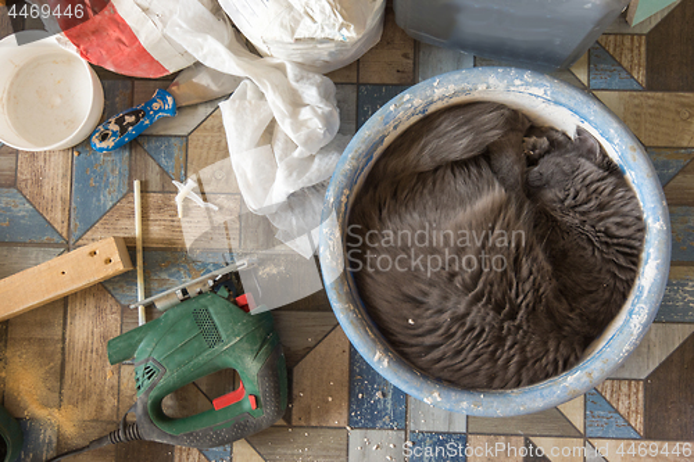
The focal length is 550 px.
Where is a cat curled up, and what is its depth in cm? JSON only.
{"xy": [494, 244], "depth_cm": 60.7}
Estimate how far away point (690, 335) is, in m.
0.796
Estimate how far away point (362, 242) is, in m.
0.658
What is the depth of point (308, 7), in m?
0.672
